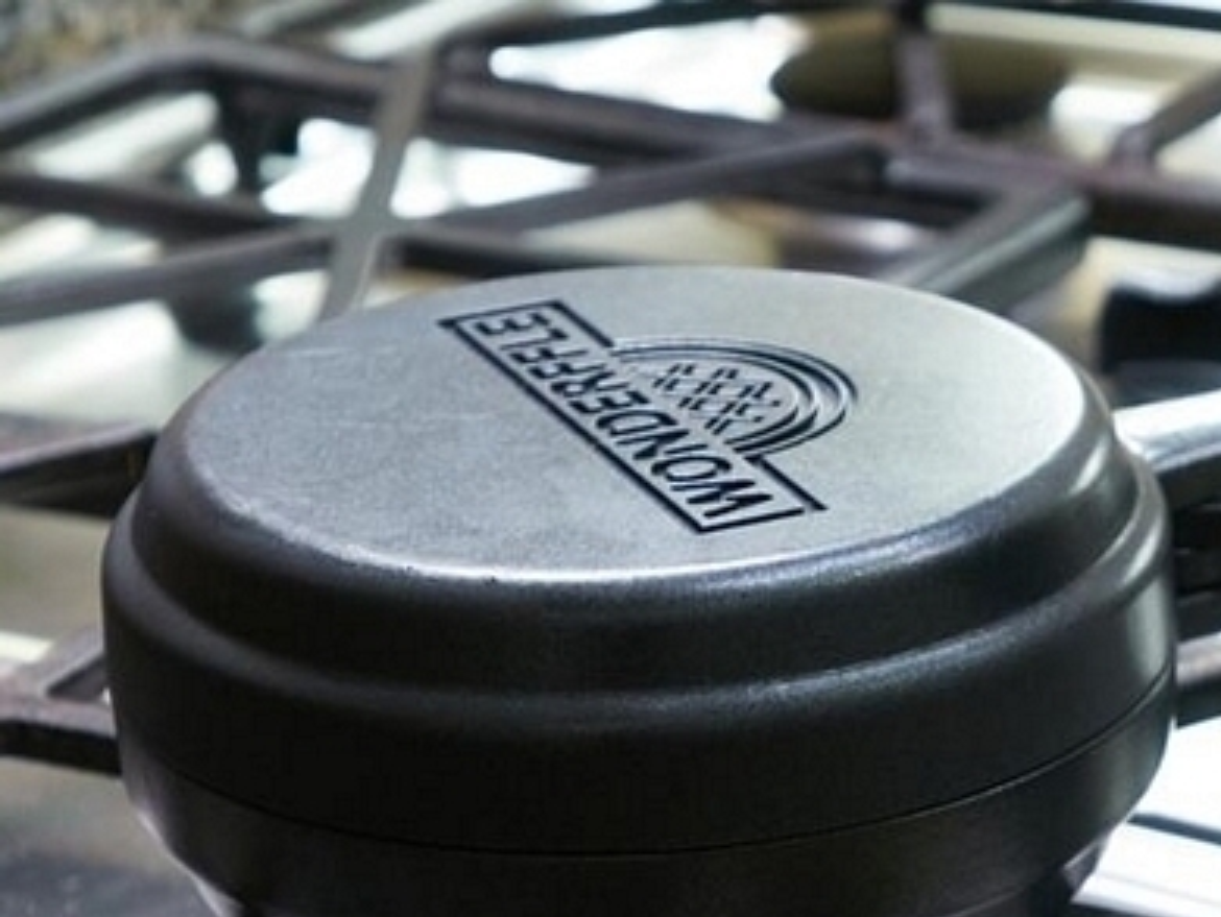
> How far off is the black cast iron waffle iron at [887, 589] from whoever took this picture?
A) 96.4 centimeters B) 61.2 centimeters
A
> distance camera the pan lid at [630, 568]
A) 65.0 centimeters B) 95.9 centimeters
B
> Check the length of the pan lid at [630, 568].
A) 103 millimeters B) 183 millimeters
B
